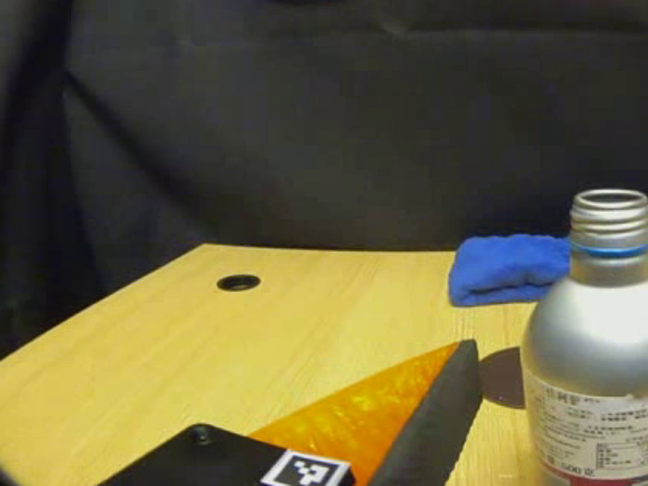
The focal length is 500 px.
Query: Which of the two, pixel [442, 434] or pixel [369, 482], is further from the camera? Tell me briefly.
Result: Pixel [442, 434] is further.
Query: Estimate the distance that separates pixel [392, 179] and pixel [369, 482]. Tell me briefly.
Result: That's roughly 538mm.
Query: Please report the distance between the lens and pixel [275, 378]. Tell me briefly.
Result: Close to 367mm.
Query: Is pixel [392, 179] in excess of 900mm from the lens? (yes/no)
Result: No
Query: From where this photo was taken, how far away is pixel [380, 425]? Tell me briefly.
Result: It's 119mm away.
Query: In this picture, how far from the camera is pixel [440, 298]? Tell me briefly.
Result: Approximately 471mm.
Query: What is the distance between pixel [442, 434] and pixel [380, 425], measured point to point? Tell me briefly.
Result: About 20mm, straight-line.
Query: Quick check: how far is pixel [440, 298] from pixel [241, 28]? Tell me briefly.
Result: That's roughly 451mm.
